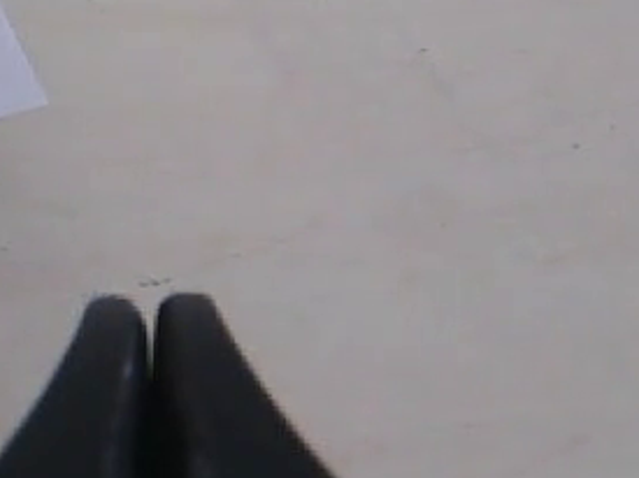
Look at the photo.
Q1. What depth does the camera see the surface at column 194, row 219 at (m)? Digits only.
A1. 0.382

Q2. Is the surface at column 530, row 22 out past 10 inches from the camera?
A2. yes

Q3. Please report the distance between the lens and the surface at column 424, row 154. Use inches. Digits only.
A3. 16.4

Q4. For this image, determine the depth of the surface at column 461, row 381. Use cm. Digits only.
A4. 34.6

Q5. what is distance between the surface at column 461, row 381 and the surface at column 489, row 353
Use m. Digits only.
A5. 0.014

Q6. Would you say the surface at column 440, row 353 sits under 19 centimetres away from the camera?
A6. no

